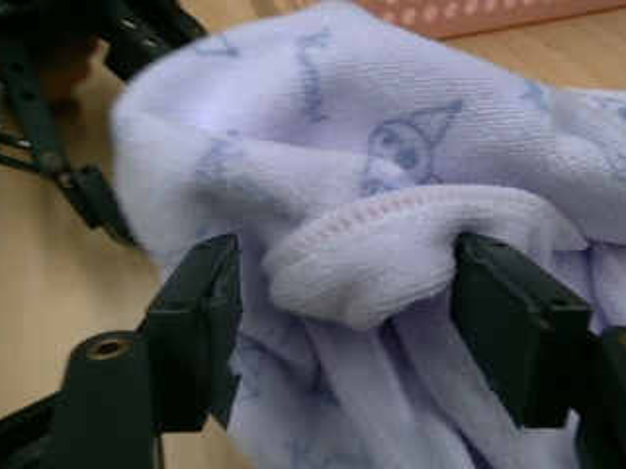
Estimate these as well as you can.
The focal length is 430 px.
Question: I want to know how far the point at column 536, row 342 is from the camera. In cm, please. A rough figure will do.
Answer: 7 cm

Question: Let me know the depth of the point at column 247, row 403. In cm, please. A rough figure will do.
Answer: 13 cm

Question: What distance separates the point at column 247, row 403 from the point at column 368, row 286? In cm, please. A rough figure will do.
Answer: 6 cm

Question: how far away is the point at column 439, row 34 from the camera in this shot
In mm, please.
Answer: 289 mm

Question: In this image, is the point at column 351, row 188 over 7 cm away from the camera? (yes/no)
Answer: yes

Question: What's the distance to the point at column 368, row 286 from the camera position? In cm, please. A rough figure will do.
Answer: 10 cm

